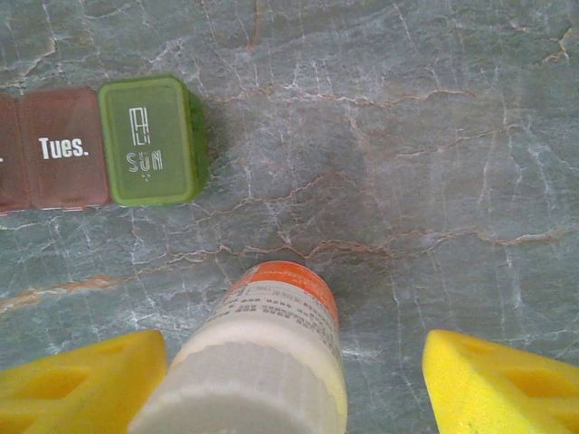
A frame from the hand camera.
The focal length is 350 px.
The estimated distance from the white bottle at (258, 357) to the spot at pixel (435, 366) is 48 mm.
The distance from the camera to the white bottle at (258, 357) is 66 mm.
Between the spot at pixel (448, 349) and the spot at pixel (253, 37), the more distant from the lens is the spot at pixel (253, 37).
The range from the camera to the spot at pixel (435, 366) is 87 mm.
